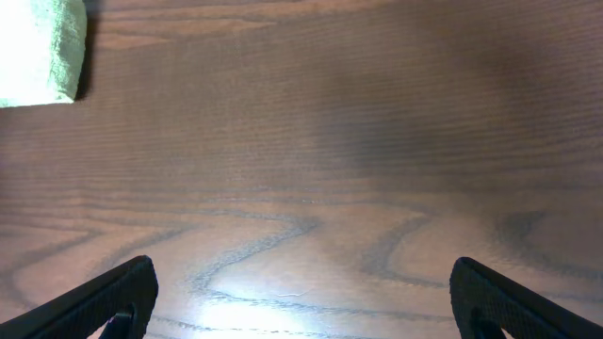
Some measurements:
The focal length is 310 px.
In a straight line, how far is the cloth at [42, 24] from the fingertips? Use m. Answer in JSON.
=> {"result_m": 0.329}
